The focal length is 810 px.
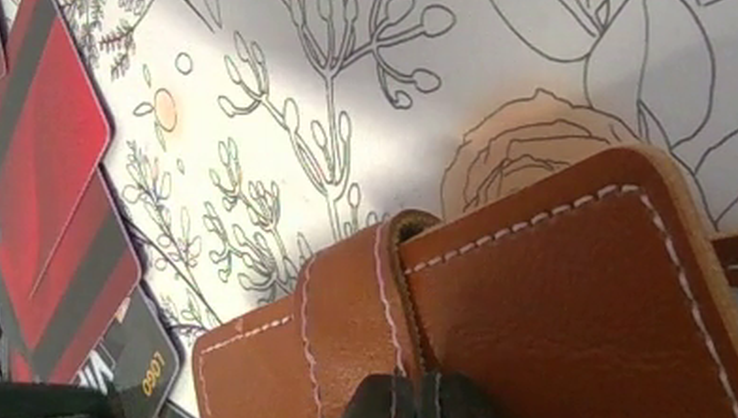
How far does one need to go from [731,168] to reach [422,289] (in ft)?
0.123

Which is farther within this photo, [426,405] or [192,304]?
[192,304]

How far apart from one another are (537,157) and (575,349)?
0.087 feet

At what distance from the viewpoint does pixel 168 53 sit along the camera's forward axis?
160 millimetres

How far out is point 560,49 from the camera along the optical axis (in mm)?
91

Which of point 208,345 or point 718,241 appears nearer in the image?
point 718,241

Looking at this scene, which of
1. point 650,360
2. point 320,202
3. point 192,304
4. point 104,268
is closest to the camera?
point 650,360

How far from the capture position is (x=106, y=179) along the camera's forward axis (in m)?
0.196

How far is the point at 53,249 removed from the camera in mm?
224

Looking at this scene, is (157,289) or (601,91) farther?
(157,289)

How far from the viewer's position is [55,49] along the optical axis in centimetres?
19.9

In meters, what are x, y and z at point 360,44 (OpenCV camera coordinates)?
(-0.001, -0.024, 0.117)

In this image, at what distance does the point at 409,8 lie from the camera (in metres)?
0.108

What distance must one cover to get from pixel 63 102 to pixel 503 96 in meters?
0.139

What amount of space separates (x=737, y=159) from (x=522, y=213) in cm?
2.2

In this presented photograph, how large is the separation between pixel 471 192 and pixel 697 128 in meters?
0.034

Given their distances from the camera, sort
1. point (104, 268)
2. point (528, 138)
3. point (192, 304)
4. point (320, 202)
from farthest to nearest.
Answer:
point (104, 268) > point (192, 304) > point (320, 202) > point (528, 138)

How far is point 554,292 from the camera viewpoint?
0.266 ft

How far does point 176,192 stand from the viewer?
17.0 cm

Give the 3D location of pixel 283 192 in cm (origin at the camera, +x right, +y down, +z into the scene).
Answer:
(-1.5, -0.3, 14.1)

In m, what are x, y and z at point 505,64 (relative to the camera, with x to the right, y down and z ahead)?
(0.017, -0.018, 0.098)

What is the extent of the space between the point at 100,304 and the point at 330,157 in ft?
0.346

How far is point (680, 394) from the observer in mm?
72
